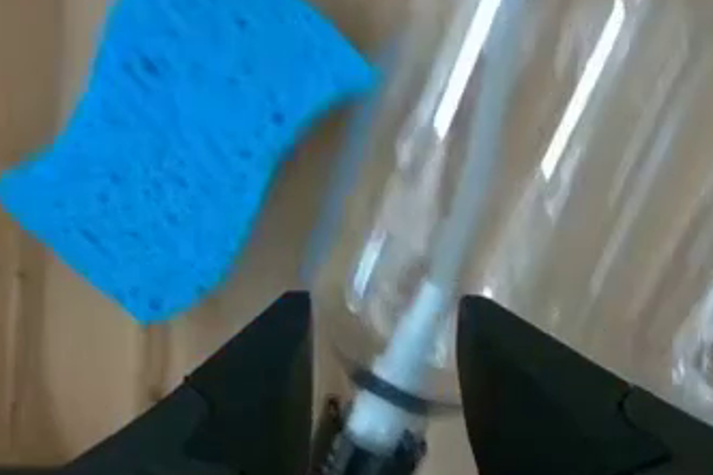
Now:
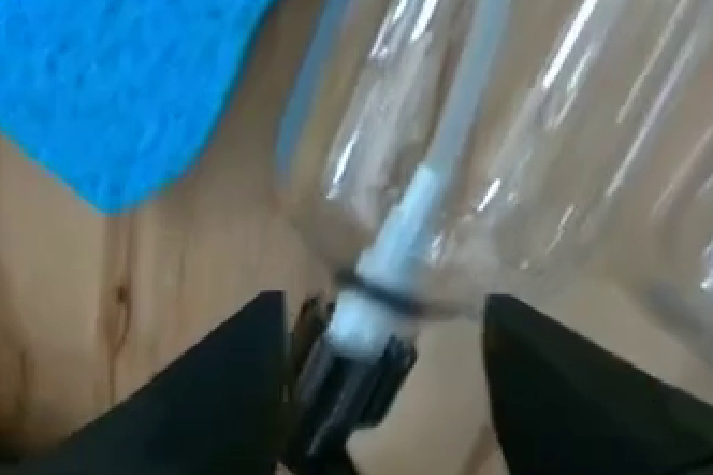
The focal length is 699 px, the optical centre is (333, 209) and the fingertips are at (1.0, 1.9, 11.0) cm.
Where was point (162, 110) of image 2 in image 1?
[196, 234]
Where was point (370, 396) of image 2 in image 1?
out of view
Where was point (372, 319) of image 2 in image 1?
[386, 414]
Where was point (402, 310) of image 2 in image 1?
[412, 407]
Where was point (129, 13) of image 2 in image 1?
[173, 154]
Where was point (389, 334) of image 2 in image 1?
[401, 428]
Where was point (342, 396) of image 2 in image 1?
out of view
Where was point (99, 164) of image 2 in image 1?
[140, 281]
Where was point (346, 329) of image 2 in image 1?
[364, 424]
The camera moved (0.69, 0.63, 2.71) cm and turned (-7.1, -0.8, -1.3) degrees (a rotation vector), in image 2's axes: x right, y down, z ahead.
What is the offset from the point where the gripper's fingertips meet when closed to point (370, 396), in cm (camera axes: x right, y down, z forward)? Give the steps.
In image 1: out of view, so can't triangulate
Depth ≈ 16.1 cm
Right of the camera = (x − centre x) × depth / focal length = (370 − 333) × 16.1 / 699 = 0.9 cm
Down from the camera = (y − centre y) × depth / focal length = (396 − 209) × 16.1 / 699 = 4.3 cm
From the fingertips = (right, down, depth) − fingertips = (0.9, 4.3, 16.1) − (1.0, 1.9, 11.0) = (-0.1, 2.4, 5.1) cm
Would closing now pinch that exact spot? no
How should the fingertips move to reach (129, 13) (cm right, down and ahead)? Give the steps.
In image 1: (173, 154)
Lens distortion: small
Corrected for the turn = (173, 154) rotated by (7.1, 0.8, 1.3) degrees = (183, 62)
Disparity in x = 183 − 129 = 54 px
Pixels from centre = 183 − 333 = -150 px
Depth = (focal length × move right − pixels from centre × move ahead) / disparity = (699 × 0.69 − (-150) × 2.71) / 54 = (482.31 − (-406.5)) / 54 = 888.81 / 54 = 16.5 cm
Right of the camera = (x − centre x) × depth / focal length = (129 − 333) × 16.5 / 699 = -4.8 cm
Down from the camera = (y − centre y) × depth / focal length = (13 − 209) × 16.5 / 699 = -4.6 cm
From the fingertips = (right, down, depth) − fingertips = (-4.8, -4.6, 16.5) − (1.0, 1.9, 11.0) = (-5.8, -6.5, 5.5) cm
Would closing now pinch that exact spot? no
